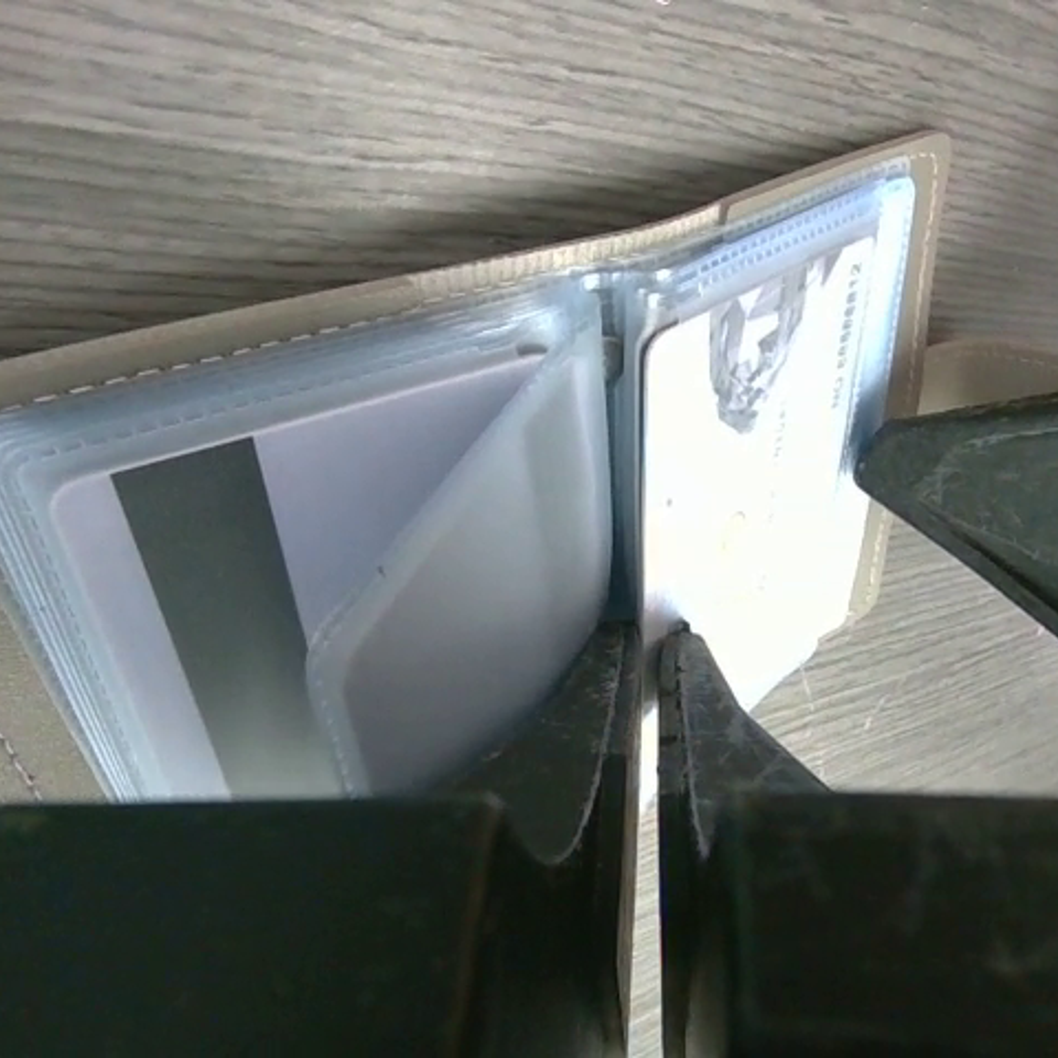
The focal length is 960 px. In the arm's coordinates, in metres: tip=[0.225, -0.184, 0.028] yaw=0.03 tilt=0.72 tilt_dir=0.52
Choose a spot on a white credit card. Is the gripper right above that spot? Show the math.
White credit card: pixel (752, 505)
Where the gripper would land: (581, 598)
Offset right in the picture ≈ 0.023 m
Offset up in the picture ≈ 0.016 m
Picture right, in the arm's axes = (cos(yaw), sin(yaw)) = (cos(0.03), sin(0.03)) = (1.000, 0.030)
Picture up, in the arm's axes = (-sin(yaw), cos(yaw)) = (-0.030, 1.000)
Move = offset right * picture right + offset up * picture up = 0.023 * (1.000, 0.030) + 0.016 * (-0.030, 1.000) = (0.023, 0.017) m
Target = tip + move = (0.225, -0.184) + (0.023, 0.017) = (0.248, -0.167) m
Distance to move = sqrt(0.023^2 + 0.017^2) = 0.029 m
Lined up (within 0.02 m)? 0.029 >= 0.02, so no
